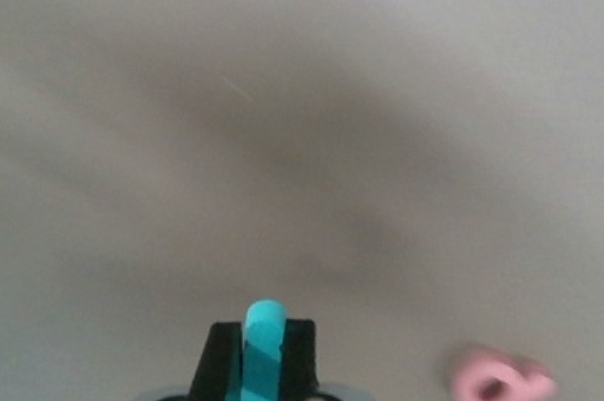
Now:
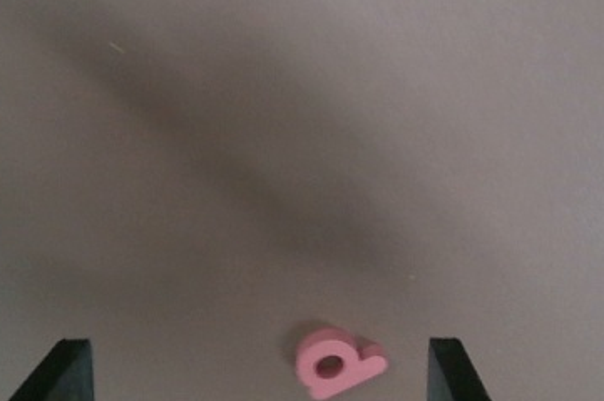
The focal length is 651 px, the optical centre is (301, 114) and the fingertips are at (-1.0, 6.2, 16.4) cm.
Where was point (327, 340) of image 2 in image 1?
[483, 362]
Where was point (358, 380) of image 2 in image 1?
out of view
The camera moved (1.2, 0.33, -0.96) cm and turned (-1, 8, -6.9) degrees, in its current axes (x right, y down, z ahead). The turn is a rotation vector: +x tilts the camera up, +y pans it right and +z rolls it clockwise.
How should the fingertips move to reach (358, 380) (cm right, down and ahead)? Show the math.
Same point in image 1: out of view, so can't triangulate
Estimated depth ≈ 25.0 cm
Right of the camera = (x − centre x) × depth / focal length = (358 − 301) × 25.0 / 651 = 2.2 cm
Down from the camera = (y − centre y) × depth / focal length = (380 − 114) × 25.0 / 651 = 10.2 cm
From the fingertips = (right, down, depth) − fingertips = (2.2, 10.2, 25.0) − (-1.0, 6.2, 16.4) = (3.2, 4.0, 8.6) cm
Between the fingers? no
